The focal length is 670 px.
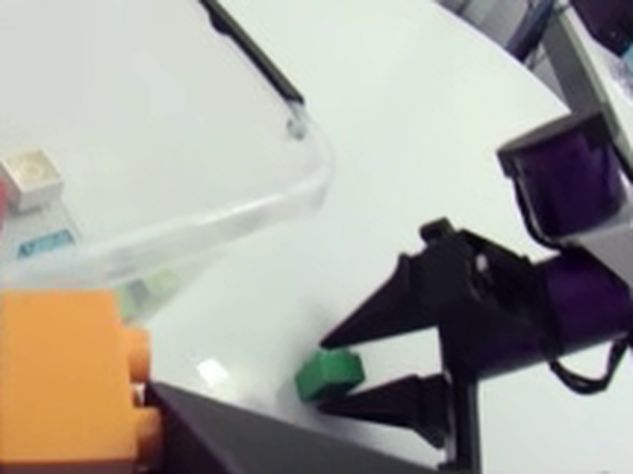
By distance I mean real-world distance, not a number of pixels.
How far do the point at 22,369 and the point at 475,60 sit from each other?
84.7 centimetres

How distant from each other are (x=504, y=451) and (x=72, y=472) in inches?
18.29

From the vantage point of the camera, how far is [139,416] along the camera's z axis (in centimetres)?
9.3

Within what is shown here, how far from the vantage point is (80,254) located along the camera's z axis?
19.1 centimetres

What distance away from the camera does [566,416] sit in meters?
0.553

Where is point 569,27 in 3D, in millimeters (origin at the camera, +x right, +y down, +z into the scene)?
(531, -391, 1226)

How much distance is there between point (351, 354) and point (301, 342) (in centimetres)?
4.2

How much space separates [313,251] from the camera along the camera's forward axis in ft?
1.635

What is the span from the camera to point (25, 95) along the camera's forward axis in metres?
0.353

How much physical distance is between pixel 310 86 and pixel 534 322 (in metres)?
0.356

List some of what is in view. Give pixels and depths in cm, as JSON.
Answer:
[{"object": "orange brick", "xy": [69, 378], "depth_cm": 9.2}]

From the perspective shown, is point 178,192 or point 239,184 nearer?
point 239,184

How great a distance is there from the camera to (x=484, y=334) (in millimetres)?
352

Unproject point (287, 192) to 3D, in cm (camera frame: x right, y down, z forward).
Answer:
(-1.1, -1.6, 24.9)

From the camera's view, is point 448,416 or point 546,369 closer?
point 448,416

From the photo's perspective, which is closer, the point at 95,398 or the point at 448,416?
the point at 95,398

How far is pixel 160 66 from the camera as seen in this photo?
326 millimetres

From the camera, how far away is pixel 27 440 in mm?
83
